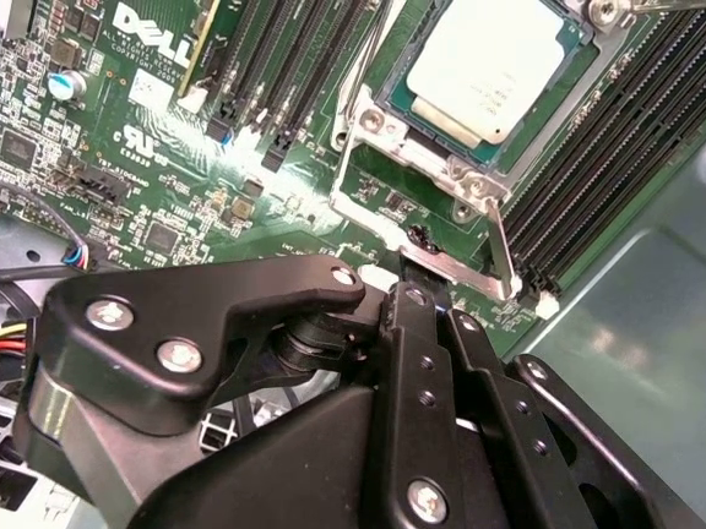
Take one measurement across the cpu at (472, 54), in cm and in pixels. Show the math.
Real size ≈ 4.2 cm
Opposite edges: (433, 29), (538, 95)
Size in the image = √((538 − 433)² + (95 − 29)²) = 124 px
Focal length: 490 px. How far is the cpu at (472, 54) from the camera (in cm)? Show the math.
Depth = focal length × real size / size in the image = 490 × 4.2 / 124 = 16.6 cm
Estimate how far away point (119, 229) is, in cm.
19.8
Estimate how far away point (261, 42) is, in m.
0.160
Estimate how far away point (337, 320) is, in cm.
11.1
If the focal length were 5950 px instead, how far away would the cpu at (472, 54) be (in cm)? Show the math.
Depth = focal length × real size / size in the image = 5950 × 4.2 / 124 = 201.5 cm
